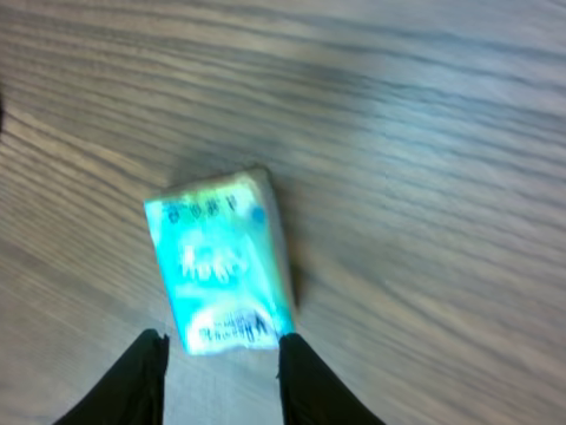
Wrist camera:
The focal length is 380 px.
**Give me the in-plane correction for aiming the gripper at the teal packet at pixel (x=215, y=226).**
0.007 metres left and 0.003 metres up, roughly.

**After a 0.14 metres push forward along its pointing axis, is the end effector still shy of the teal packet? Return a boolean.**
false

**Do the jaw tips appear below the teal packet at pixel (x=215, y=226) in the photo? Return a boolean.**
True.

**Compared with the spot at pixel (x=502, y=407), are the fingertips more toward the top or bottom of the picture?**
The fingertips are nearer the top of the picture than the spot at pixel (x=502, y=407).

